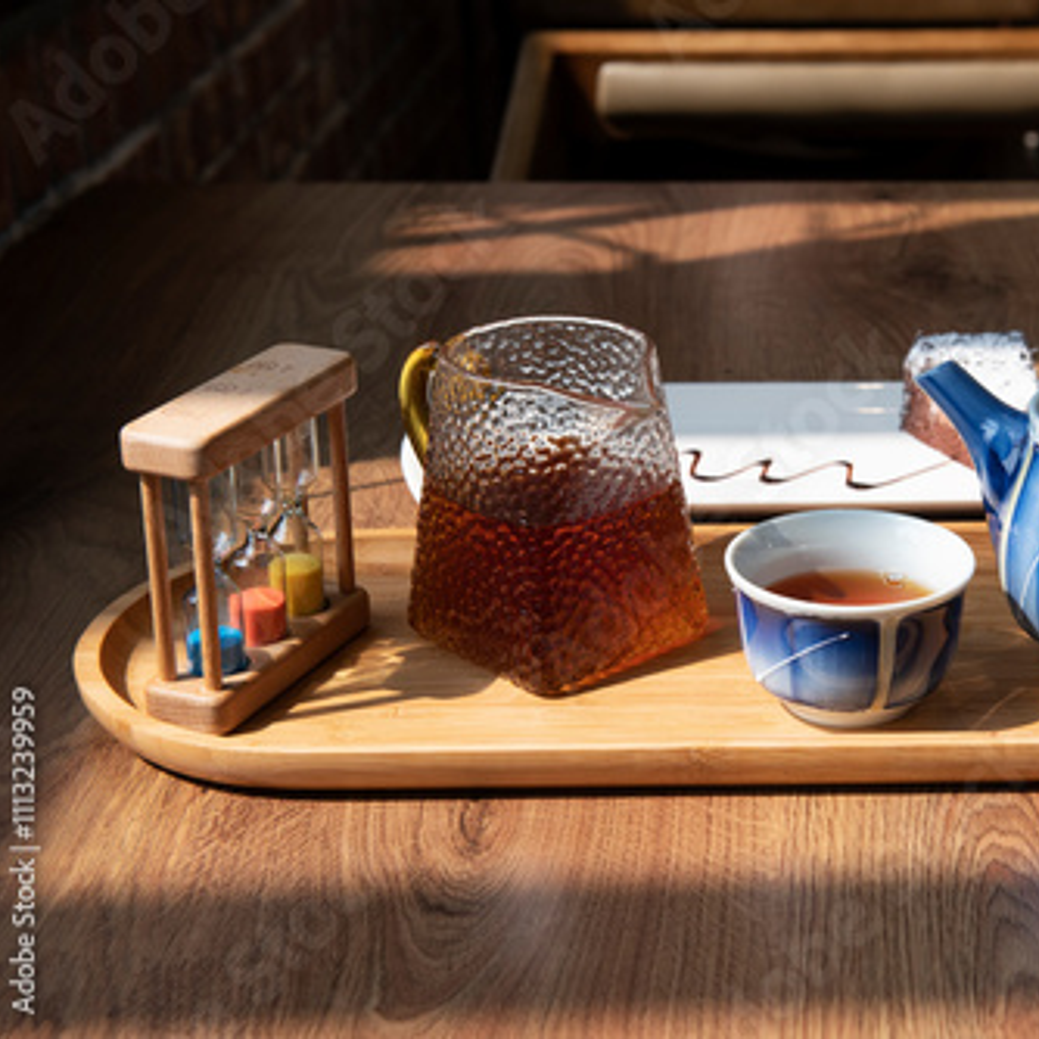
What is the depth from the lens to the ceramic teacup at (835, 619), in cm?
68.6
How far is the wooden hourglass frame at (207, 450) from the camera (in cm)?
69.5
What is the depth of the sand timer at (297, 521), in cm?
76.5
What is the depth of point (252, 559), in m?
0.745
